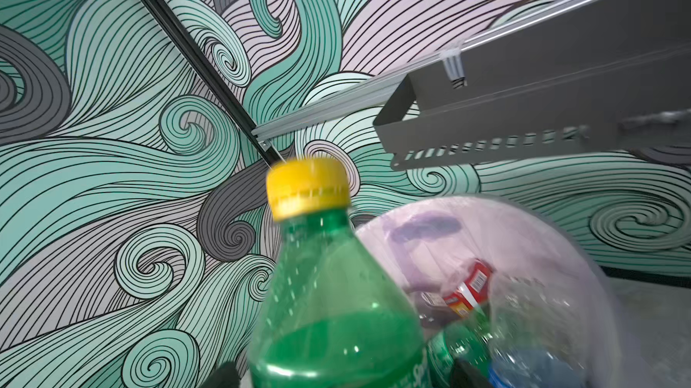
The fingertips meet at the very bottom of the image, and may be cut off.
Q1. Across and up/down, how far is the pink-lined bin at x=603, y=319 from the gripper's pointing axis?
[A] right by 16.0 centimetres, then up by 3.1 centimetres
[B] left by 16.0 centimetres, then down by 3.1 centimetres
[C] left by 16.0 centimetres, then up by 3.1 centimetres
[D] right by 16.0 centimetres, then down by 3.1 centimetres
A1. D

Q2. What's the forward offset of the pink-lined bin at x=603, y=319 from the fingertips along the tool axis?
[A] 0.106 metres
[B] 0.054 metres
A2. B

